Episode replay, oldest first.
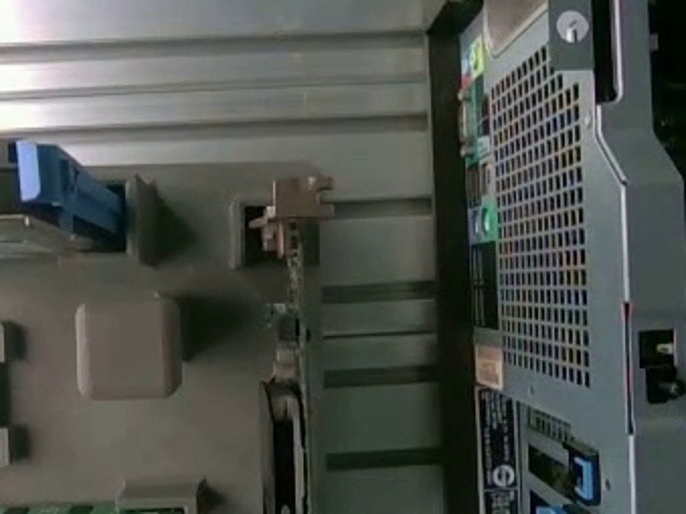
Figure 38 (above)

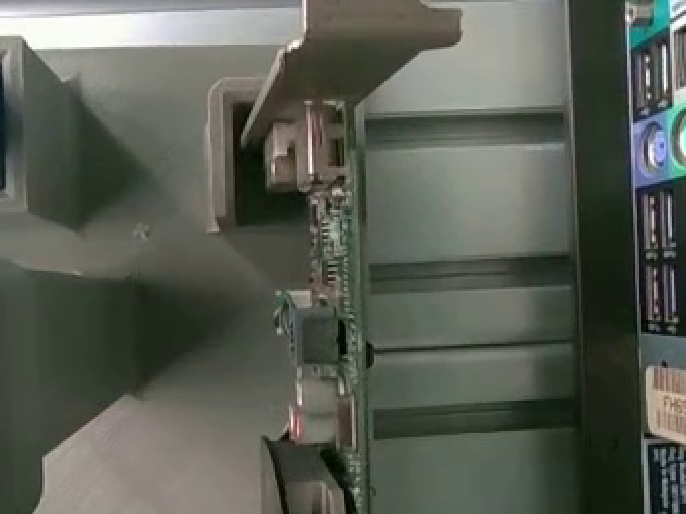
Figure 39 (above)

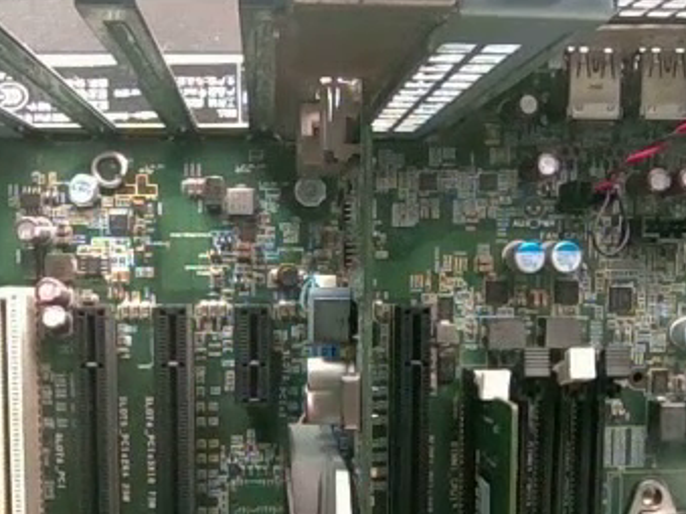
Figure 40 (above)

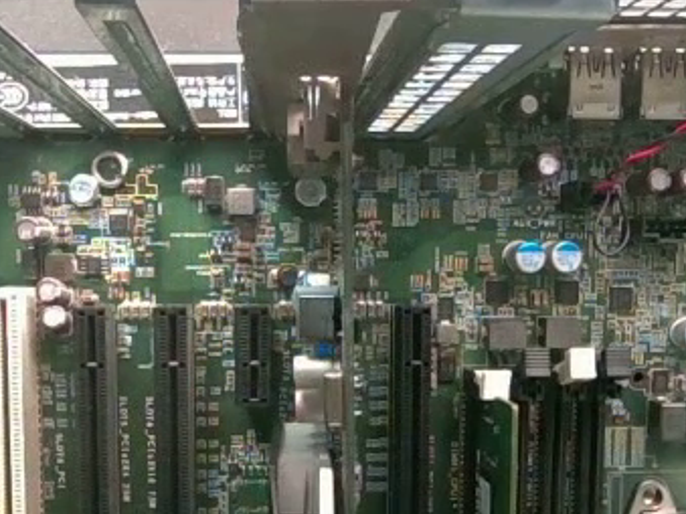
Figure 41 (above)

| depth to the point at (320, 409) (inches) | 6 |
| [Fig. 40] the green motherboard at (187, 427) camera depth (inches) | 8 |
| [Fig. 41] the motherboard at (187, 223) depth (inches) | 8 |
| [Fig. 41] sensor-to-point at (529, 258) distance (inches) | 8 |
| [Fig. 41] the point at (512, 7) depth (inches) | 4 |
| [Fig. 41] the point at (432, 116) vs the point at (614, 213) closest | point at (432, 116) |
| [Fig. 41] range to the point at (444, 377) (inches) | 8 |
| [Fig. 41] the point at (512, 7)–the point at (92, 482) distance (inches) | 6 |
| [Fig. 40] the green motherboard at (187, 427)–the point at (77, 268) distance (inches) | 2 |
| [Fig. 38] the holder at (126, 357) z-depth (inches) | 9 |
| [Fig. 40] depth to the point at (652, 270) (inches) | 9 |
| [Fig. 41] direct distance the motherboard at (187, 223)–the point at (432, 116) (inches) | 3 |
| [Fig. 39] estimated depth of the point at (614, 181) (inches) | 8 |
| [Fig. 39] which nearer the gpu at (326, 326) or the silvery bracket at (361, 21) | silvery bracket |
